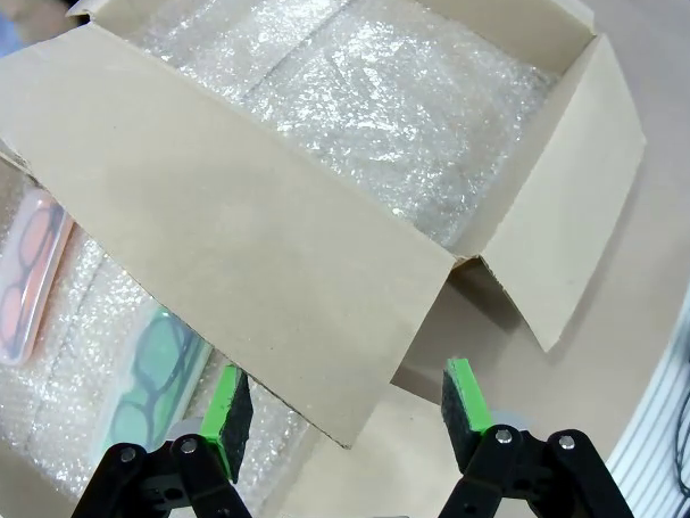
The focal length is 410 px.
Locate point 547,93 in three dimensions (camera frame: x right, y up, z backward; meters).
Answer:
(0.203, 0.165, -0.356)

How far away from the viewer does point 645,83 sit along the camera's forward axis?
1.226 feet

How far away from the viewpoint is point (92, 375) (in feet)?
1.011

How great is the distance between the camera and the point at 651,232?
1.111 feet

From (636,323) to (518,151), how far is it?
201 millimetres

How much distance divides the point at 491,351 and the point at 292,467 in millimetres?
187

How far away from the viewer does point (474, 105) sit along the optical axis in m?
0.354

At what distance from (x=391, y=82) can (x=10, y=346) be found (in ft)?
1.416

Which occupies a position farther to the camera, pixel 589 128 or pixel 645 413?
pixel 645 413

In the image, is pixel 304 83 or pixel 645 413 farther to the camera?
pixel 645 413

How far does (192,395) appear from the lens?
307 millimetres

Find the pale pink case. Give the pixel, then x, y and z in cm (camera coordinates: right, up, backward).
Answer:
[24, 288], at (-28.8, -2.6, -29.1)

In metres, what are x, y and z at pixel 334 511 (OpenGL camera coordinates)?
(-0.008, -0.206, -0.293)

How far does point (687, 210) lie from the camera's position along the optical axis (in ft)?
1.133

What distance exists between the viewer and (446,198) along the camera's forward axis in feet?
1.102

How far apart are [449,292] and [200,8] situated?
363 mm

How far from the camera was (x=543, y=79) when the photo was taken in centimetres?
36.0
